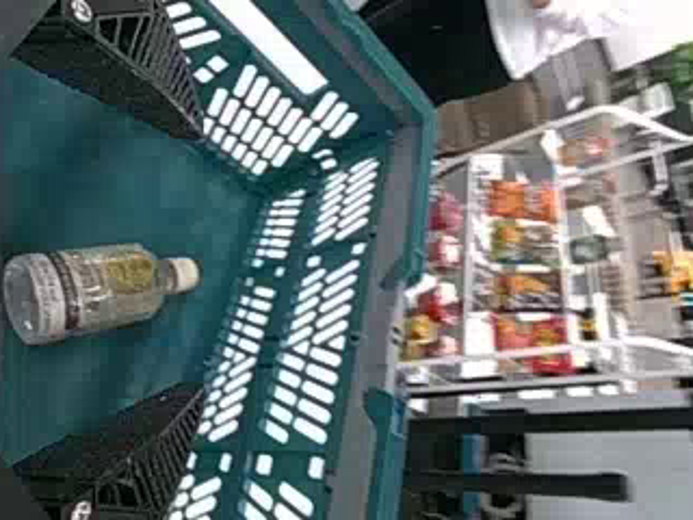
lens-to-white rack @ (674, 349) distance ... 37.1 inches
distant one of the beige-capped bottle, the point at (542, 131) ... the point at (542, 131)
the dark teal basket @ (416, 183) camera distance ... 15.0 inches
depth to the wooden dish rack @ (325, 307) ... wooden dish rack not visible
